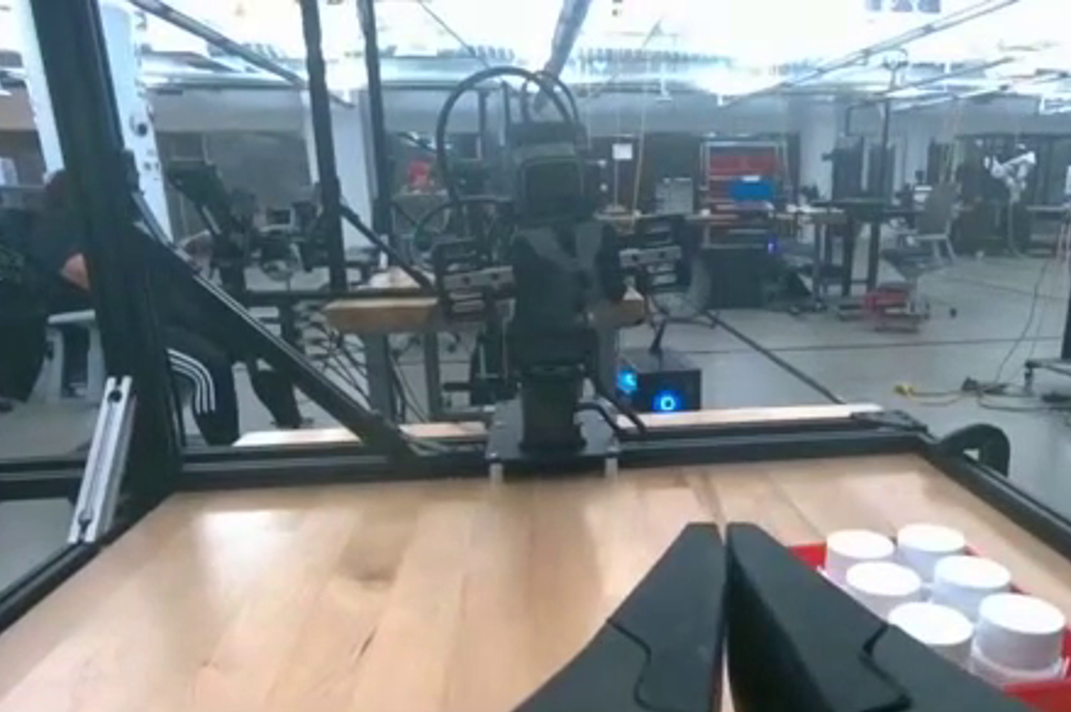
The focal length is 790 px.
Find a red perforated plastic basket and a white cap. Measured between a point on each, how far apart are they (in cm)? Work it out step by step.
Red perforated plastic basket: pixel (1067, 698), depth ~ 33.4 cm
White cap: pixel (1018, 618), depth ~ 35.6 cm
Gap across the image ~ 3.1 cm
Depth gap = 35.6 - 33.4 = 2.2 cm
Straight-line distance = sqrt(gap across the image**2 + depth gap**2) = sqrt(3.1**2 + 2.2**2) = 3.8 cm
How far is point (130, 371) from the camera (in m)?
0.685
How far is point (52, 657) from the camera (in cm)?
46.2
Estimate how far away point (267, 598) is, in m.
0.527
